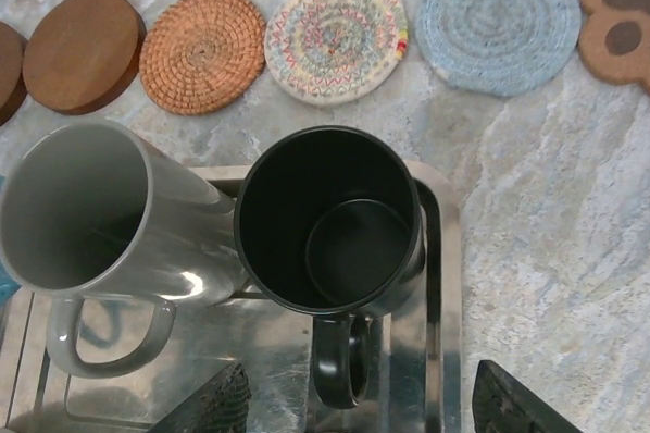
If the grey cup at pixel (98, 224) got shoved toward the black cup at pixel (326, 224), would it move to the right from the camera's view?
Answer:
yes
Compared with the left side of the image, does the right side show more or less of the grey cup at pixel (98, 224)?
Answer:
less
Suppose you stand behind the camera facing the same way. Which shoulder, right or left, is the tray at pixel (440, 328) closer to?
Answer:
right
